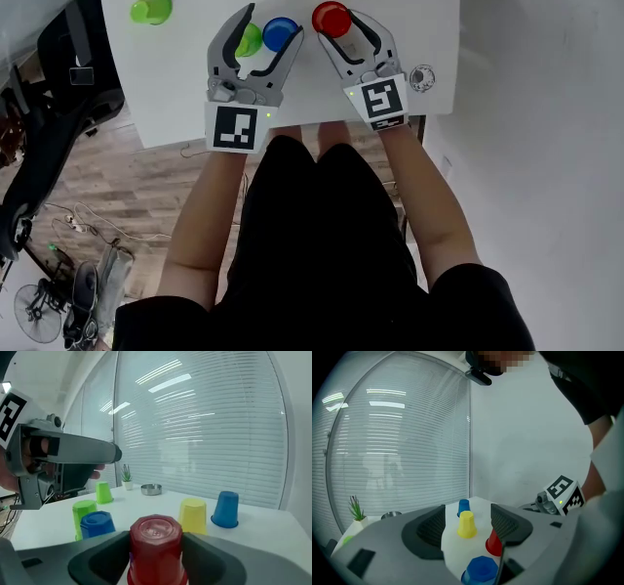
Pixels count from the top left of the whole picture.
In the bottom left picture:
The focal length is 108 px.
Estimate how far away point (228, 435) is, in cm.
37.5
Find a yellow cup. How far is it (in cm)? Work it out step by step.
Position in the image: (193, 516)
Edges: (178, 516), (206, 516)
Size in the image = 206 − 178 = 28 px
True size ≈ 5.0 cm
Depth = focal length × true size / size in the image = 108 × 5.0 / 28 = 19.3 cm
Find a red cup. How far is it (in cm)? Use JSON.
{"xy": [156, 557], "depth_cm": 7.3}
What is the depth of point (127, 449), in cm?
75.9
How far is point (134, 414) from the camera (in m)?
0.664
